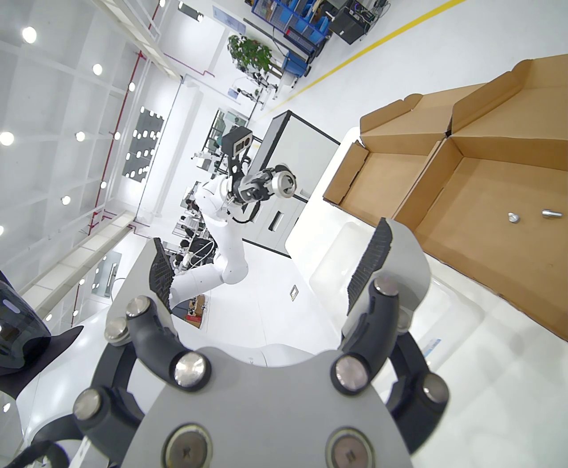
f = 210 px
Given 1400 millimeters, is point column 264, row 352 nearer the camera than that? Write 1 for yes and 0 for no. 1
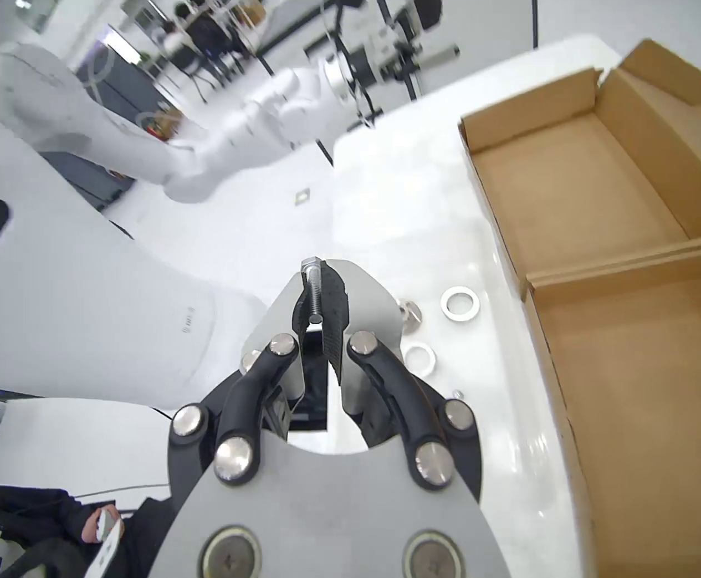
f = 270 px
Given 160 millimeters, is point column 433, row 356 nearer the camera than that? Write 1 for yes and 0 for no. 0
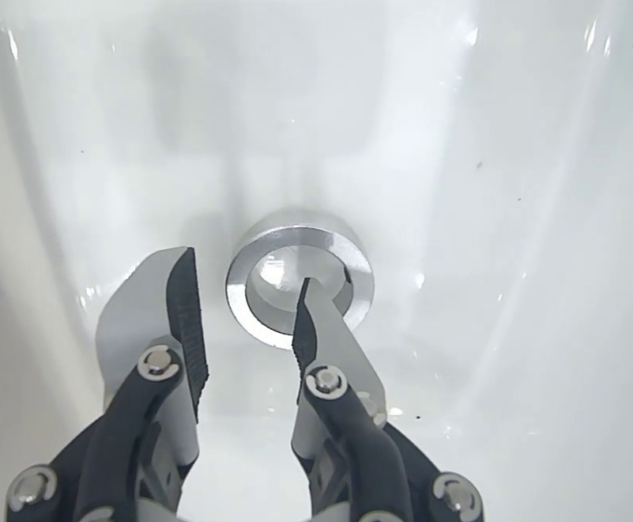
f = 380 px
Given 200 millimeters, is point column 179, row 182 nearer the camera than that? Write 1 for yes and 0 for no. 1
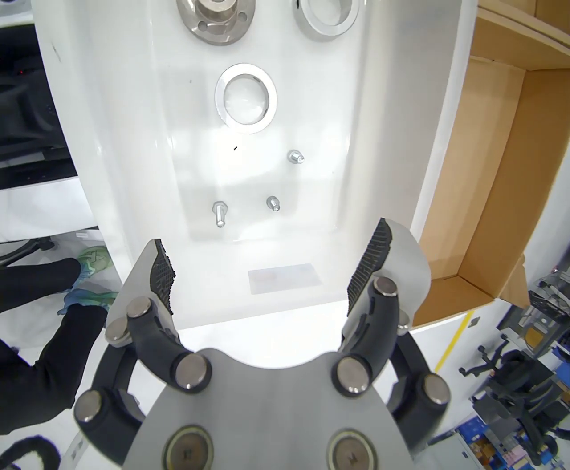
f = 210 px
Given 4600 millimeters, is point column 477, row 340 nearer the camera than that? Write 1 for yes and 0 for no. 1
